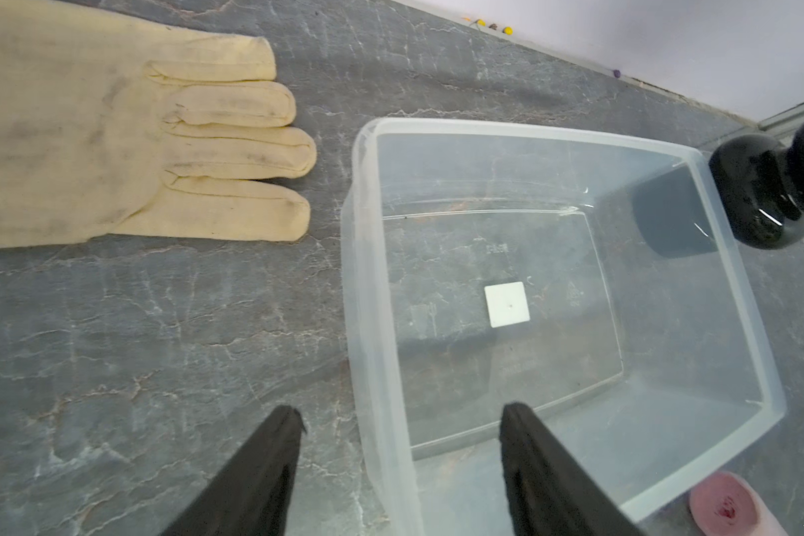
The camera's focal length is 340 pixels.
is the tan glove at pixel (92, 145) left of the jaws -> Yes.
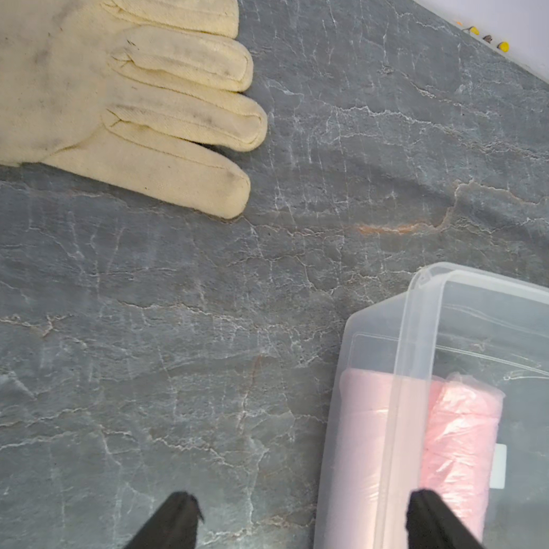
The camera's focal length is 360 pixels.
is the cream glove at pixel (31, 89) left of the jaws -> Yes.
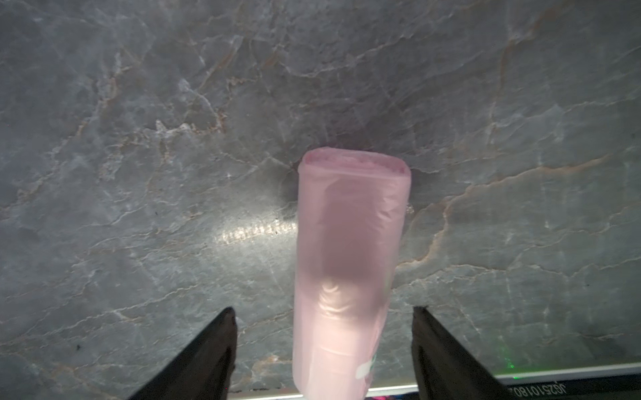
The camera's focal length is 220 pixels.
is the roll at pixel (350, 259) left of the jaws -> No.
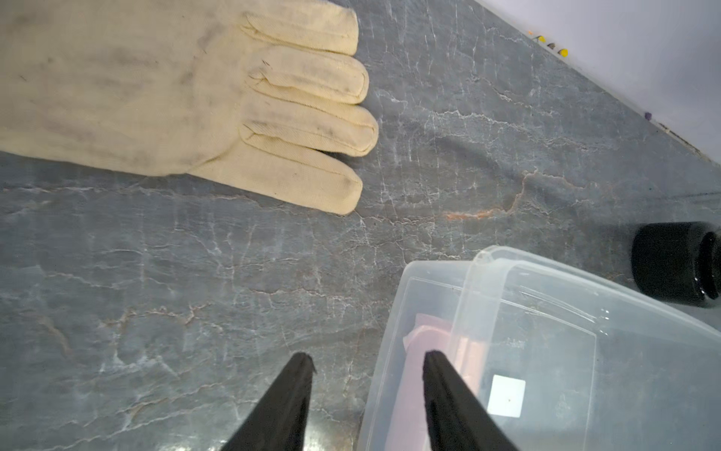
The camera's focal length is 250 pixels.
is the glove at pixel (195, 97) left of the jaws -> Yes.
